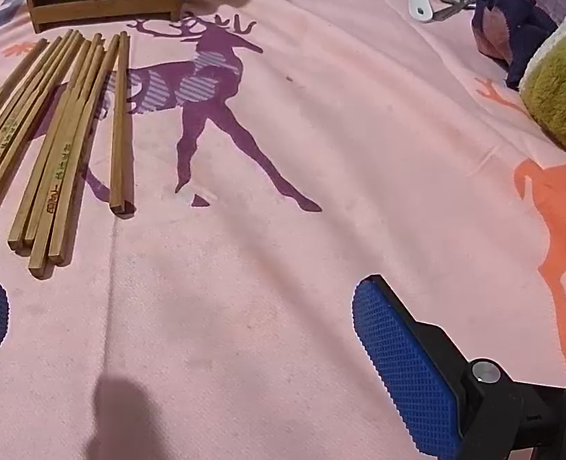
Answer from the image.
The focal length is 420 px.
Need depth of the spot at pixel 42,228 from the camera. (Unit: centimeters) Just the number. 16.4
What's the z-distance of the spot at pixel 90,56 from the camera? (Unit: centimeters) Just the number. 26.4
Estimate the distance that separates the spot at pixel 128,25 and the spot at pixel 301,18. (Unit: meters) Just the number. 0.148
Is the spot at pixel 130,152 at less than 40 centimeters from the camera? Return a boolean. True
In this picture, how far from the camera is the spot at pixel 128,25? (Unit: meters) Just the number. 0.310
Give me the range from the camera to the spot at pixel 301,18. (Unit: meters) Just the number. 0.298
